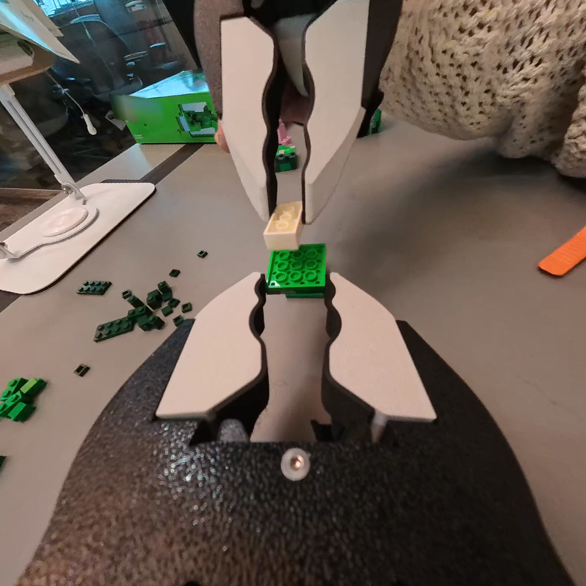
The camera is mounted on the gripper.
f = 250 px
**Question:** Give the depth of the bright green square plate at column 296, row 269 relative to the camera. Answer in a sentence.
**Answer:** The z-distance from the camera to the bright green square plate at column 296, row 269 is 13.4 cm.

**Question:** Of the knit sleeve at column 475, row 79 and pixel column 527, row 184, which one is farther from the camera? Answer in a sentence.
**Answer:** Of pixel column 527, row 184 and the knit sleeve at column 475, row 79, the more remote from the camera is pixel column 527, row 184.

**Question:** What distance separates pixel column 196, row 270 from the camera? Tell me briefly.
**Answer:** The depth at pixel column 196, row 270 is 25.0 cm.

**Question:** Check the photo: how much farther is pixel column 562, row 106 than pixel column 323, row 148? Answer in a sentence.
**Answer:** The front-to-back separation from pixel column 323, row 148 back to pixel column 562, row 106 is 8.8 cm.

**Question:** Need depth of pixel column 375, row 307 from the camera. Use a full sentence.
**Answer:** The distance between the camera and pixel column 375, row 307 comes out to 10.1 cm.

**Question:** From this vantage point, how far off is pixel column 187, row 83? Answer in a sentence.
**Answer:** In camera coordinates, pixel column 187, row 83 has a depth of 46.5 cm.

